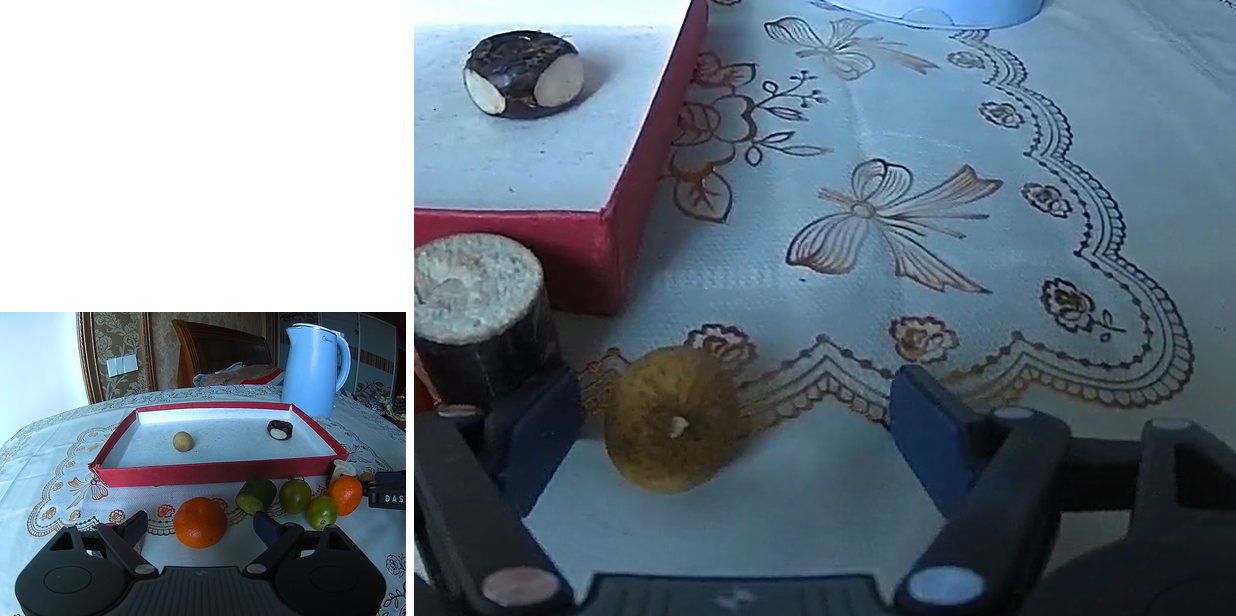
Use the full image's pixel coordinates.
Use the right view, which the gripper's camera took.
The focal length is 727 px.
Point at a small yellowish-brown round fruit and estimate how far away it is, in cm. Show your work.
Location: (672, 418)
Edges: (657, 348), (689, 489)
Span in the image = √((689 - 657)² + (489 - 348)²) = 145 px
True span ≈ 3.0 cm
Distance from the camera = focal length · true span / span in the image = 727 · 3.0 / 145 = 15.0 cm
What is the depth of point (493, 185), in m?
0.229
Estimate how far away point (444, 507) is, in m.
0.068
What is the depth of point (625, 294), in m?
0.193
